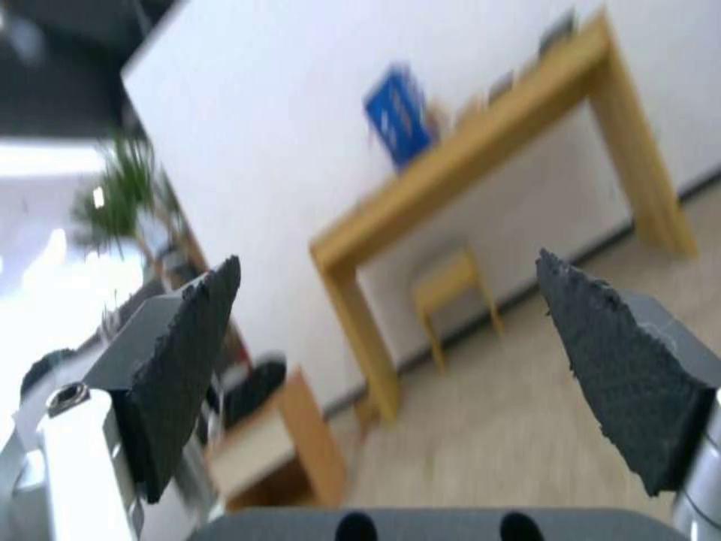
distance from camera to the surface at [271, 116]? -> 2.12 meters
Between the surface at [638, 77] and the surface at [496, 176], what's the distance? -> 0.67 meters
Is the surface at [252, 234] further back in the scene than the surface at [496, 176]? -> yes
